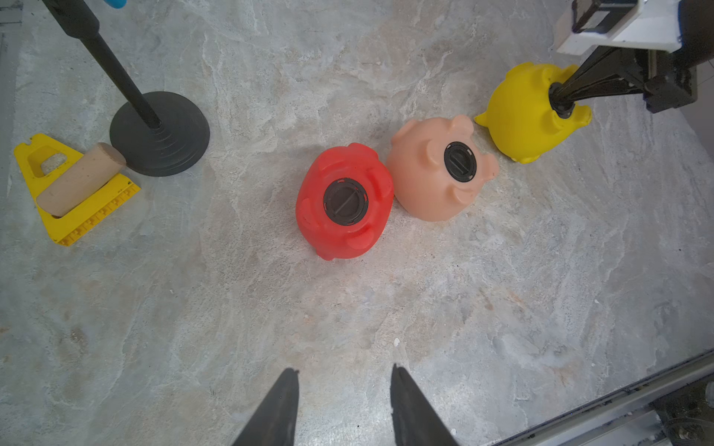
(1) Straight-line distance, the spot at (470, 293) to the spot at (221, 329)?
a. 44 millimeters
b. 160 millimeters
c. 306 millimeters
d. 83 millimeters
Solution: c
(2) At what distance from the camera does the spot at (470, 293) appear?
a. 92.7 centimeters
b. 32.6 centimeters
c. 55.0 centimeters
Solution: b
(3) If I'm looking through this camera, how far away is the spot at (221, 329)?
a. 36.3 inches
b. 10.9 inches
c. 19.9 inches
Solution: b
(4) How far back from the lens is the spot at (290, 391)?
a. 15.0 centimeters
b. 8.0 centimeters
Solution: b
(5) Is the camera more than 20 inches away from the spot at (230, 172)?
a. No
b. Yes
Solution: a
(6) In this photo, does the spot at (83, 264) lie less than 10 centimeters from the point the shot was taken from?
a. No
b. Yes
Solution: a
